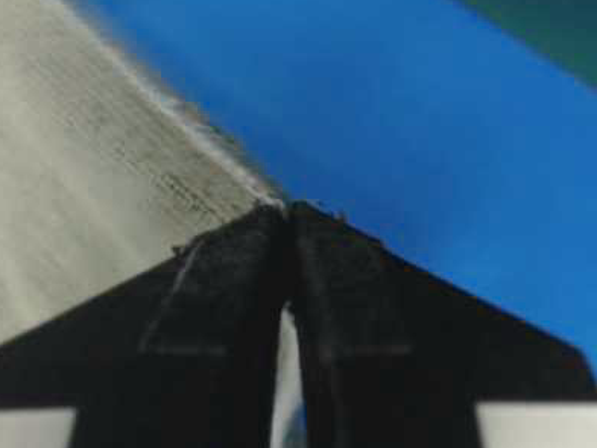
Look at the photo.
Operator: Now find how far point (x=448, y=126) is from point (x=532, y=26).
A. 6.6 cm
B. 60.9 cm
C. 13.9 cm
D. 29.1 cm
Robot: A. 6.6 cm
Operator: Depth estimate for point (x=448, y=126), please.
A. 93.9 cm
B. 50.9 cm
Robot: B. 50.9 cm
Operator: Camera-to-point (x=266, y=108) range?
A. 54.3 cm
B. 103.0 cm
Robot: A. 54.3 cm
Operator: How far back from the lens is point (x=227, y=63)?
A. 88.2 cm
B. 35.9 cm
C. 56.3 cm
Robot: C. 56.3 cm
